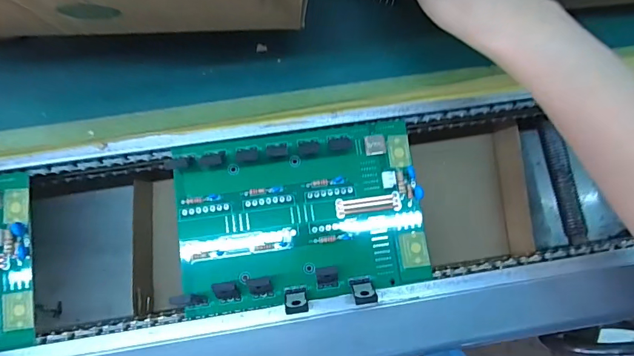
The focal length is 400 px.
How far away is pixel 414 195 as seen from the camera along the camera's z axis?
0.985 feet

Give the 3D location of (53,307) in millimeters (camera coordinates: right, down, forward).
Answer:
(-246, 122, 377)

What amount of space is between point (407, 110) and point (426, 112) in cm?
1.7

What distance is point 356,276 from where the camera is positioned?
0.957ft

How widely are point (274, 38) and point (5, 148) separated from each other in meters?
0.214

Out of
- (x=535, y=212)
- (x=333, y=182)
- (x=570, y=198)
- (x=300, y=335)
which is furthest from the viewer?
(x=535, y=212)

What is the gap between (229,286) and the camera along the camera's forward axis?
264 mm

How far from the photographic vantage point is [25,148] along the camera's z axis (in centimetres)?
29.3

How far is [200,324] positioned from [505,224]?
0.982 ft

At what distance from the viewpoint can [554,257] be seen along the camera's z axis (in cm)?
30.2

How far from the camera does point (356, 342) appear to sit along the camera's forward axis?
10.78 inches

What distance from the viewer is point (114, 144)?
0.298 meters

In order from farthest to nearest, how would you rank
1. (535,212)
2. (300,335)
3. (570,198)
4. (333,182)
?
(535,212), (570,198), (333,182), (300,335)

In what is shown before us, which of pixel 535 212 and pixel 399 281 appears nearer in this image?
pixel 399 281

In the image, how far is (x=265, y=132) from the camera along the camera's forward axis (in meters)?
0.304

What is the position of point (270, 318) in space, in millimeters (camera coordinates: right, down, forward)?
(-32, 97, 277)

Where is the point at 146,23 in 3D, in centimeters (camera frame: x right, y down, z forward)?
(-10.4, -9.4, 24.7)

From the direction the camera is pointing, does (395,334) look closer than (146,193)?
Yes

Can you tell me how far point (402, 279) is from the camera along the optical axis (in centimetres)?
29.3

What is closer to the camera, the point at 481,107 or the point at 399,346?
the point at 399,346

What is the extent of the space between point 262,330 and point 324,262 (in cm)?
6.3

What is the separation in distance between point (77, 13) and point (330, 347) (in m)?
0.255

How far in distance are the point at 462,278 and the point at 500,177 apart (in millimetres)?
159
